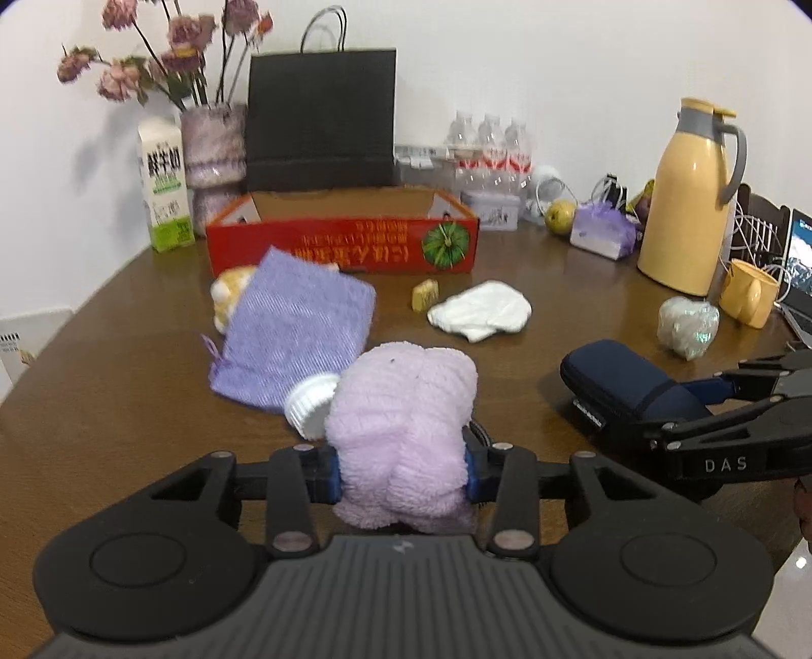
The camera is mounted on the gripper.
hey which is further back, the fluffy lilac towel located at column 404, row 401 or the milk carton The milk carton
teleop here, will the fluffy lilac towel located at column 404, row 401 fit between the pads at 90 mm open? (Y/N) Y
